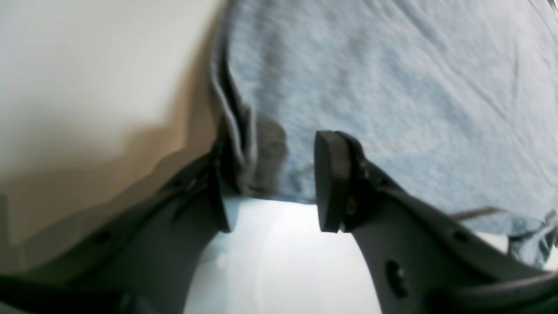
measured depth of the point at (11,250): 9.1 cm
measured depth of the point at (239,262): 13.0 cm
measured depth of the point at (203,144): 11.9 cm
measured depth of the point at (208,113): 12.1 cm
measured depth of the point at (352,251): 16.2 cm
